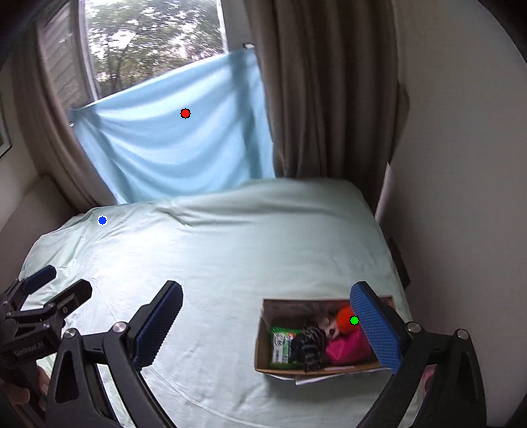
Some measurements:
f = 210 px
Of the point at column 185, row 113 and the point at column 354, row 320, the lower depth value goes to the point at column 354, row 320.
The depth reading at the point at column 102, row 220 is 94 centimetres.
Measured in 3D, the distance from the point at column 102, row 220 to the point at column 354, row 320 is 129 centimetres.
